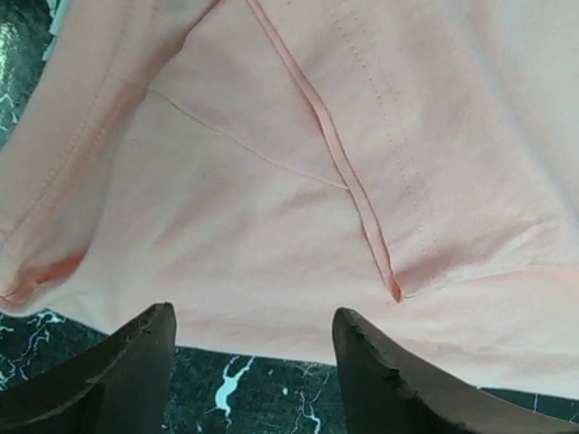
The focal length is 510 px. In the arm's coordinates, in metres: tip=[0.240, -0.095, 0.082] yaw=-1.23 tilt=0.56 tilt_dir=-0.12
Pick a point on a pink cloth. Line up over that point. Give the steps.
Pink cloth: at (274, 134)
Going straight down, the gripper lands at: (208, 241)
Error right in the picture ~ 0.027 m
Error up in the picture ~ 0.044 m
Picture right, in the arm's axes = (cos(yaw), sin(yaw)) = (cos(-1.23), sin(-1.23)) = (0.334, -0.942)
Picture up, in the arm's axes = (-sin(yaw), cos(yaw)) = (0.942, 0.334)
Move = error right * picture right + error up * picture up = 0.027 * (0.334, -0.942) + 0.044 * (0.942, 0.334) = (0.050, -0.011) m
Target = tip + move = (0.240, -0.095) + (0.050, -0.011) = (0.290, -0.106) m
Length of the move = sqrt(0.050**2 + (-0.011)**2) = 0.051 m
Lined up before the move (within 0.02 m)? 0.051 >= 0.02, so no
